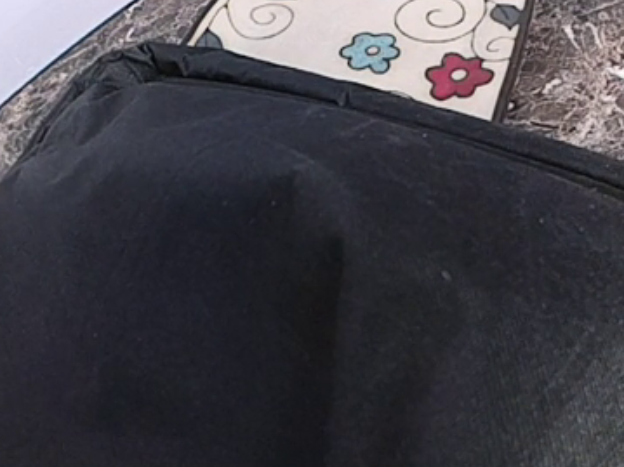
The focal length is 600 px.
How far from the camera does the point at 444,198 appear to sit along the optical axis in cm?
16.3

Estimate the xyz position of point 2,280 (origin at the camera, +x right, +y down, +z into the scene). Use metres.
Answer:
(-0.115, 0.016, 0.201)

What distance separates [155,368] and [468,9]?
29.5 centimetres

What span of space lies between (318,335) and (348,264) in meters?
0.020

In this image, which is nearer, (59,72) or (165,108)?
(165,108)

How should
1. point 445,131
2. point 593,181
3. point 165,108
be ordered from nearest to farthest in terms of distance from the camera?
point 593,181 → point 445,131 → point 165,108

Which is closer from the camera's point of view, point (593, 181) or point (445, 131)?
point (593, 181)

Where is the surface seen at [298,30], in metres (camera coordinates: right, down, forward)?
(-0.010, -0.132, 0.374)

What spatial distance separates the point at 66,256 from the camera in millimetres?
197

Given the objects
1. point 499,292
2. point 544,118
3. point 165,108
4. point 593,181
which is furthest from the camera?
point 544,118

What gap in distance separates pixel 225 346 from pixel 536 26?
300 mm

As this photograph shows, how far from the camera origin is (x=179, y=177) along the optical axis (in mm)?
194

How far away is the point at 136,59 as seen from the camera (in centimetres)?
26.7

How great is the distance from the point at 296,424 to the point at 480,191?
8.1cm

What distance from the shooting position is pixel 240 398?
155mm

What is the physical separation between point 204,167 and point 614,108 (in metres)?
0.244

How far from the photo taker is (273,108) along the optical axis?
0.206 metres

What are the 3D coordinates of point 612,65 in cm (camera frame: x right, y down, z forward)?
(18.2, -10.6, 32.4)

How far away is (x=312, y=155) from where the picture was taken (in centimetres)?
18.3

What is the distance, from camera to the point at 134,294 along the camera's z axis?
0.181m

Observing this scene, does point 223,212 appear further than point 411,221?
Yes

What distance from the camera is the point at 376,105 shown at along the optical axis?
201 millimetres

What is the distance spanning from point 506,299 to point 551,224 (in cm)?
2.7
